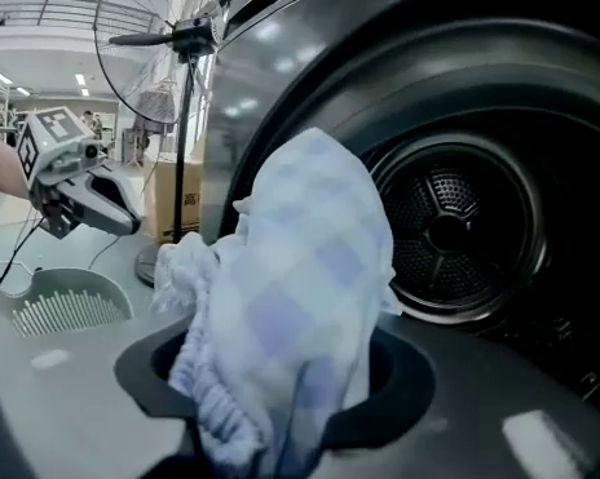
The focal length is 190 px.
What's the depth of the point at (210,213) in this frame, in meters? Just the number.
0.209

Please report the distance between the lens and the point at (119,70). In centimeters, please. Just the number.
223.8

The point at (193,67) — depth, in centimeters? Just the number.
49.3

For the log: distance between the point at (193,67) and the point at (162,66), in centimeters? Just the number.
327.1

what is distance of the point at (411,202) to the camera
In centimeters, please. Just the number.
48.0

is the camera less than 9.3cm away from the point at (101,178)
no

